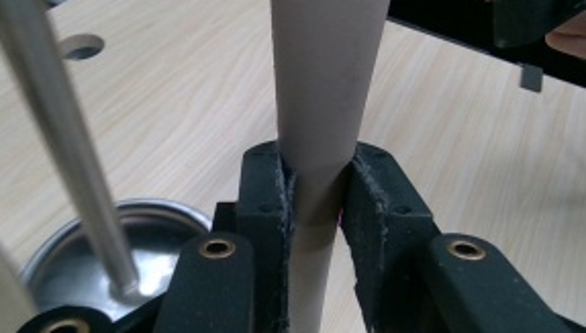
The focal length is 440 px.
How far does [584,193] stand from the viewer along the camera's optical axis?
39.1 centimetres

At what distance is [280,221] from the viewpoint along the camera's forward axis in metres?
0.07

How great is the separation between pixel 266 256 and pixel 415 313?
0.03 m

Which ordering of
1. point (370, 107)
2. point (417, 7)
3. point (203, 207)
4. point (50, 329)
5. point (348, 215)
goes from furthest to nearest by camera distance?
point (417, 7), point (370, 107), point (203, 207), point (348, 215), point (50, 329)

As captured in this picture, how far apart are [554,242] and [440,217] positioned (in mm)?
89

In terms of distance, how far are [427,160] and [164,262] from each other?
23.9 cm

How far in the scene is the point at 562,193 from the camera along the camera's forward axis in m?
0.39

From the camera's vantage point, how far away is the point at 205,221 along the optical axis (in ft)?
1.07

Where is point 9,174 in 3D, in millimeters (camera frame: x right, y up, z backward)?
(-227, -7, -344)

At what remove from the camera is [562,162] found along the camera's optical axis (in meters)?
0.41

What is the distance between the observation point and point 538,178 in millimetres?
396

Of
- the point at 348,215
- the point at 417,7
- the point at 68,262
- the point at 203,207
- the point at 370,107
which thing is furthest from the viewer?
the point at 417,7

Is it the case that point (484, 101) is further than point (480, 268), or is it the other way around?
point (484, 101)

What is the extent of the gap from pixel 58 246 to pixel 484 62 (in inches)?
18.33

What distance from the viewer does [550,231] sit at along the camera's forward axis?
0.36m

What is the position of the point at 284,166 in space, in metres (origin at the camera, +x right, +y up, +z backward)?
(-0.002, 0.000, -0.093)

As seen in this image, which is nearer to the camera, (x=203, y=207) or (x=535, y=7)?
(x=535, y=7)

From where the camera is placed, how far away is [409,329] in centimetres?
8.2

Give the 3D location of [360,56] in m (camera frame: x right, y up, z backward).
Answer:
(0.011, 0.018, -0.072)

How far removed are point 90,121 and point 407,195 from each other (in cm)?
37.2

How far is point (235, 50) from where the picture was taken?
48.1 cm

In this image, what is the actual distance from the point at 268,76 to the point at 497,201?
0.800 ft

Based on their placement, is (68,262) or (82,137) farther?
(68,262)
